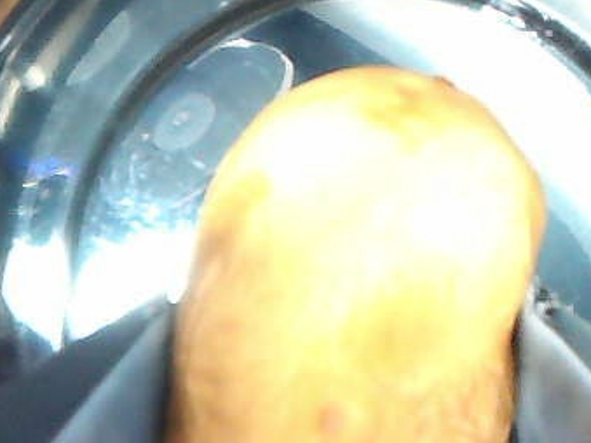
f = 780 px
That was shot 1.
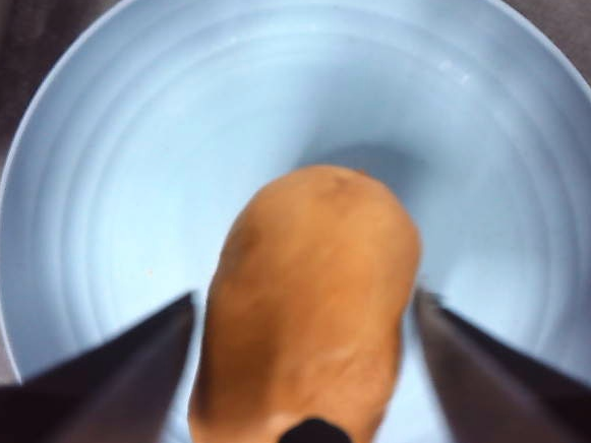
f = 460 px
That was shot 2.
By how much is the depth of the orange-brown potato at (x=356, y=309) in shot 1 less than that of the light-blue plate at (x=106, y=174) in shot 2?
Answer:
0.060 m
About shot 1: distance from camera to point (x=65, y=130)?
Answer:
around 0.170 m
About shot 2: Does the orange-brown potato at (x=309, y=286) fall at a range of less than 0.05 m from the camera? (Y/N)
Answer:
N
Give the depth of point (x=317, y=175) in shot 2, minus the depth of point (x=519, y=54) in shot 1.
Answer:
-0.053 m
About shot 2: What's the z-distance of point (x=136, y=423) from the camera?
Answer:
around 0.094 m
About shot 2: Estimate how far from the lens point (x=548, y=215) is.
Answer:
around 0.144 m
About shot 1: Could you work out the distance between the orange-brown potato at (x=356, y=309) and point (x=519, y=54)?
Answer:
around 0.094 m
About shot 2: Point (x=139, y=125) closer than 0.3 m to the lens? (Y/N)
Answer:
Y
